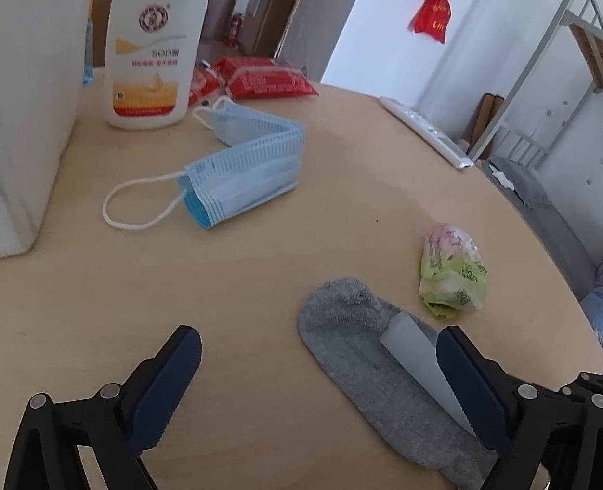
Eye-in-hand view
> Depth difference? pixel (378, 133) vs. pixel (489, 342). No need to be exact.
About 0.19 m.
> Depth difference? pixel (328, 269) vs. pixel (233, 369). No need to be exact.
About 0.06 m.
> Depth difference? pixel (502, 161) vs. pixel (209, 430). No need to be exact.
About 1.29 m.
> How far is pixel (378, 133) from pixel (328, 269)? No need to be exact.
About 0.26 m.
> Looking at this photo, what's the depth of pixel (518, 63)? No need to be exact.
About 1.57 m.
